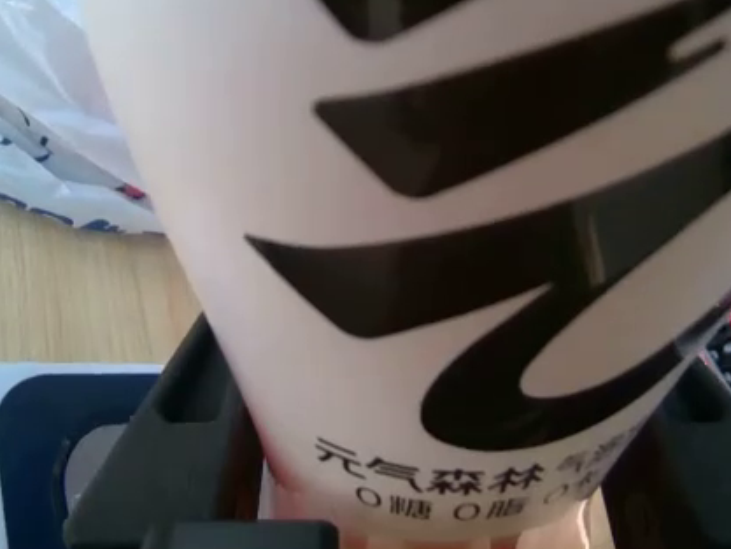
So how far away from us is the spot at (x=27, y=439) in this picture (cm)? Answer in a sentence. The distance from the camera to the spot at (x=27, y=439) is 11.3 cm.
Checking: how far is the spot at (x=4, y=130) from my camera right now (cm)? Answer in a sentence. The estimated depth of the spot at (x=4, y=130) from the camera is 19.7 cm.
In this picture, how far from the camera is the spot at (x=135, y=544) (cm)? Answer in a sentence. The depth at the spot at (x=135, y=544) is 6.6 cm.
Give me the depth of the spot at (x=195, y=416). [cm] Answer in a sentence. The camera is separated from the spot at (x=195, y=416) by 8.5 cm.
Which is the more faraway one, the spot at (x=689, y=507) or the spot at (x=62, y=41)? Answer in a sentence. Ranking the spot at (x=689, y=507) and the spot at (x=62, y=41) by depth, the farther comes out as the spot at (x=62, y=41).
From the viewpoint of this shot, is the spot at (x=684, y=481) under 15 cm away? yep
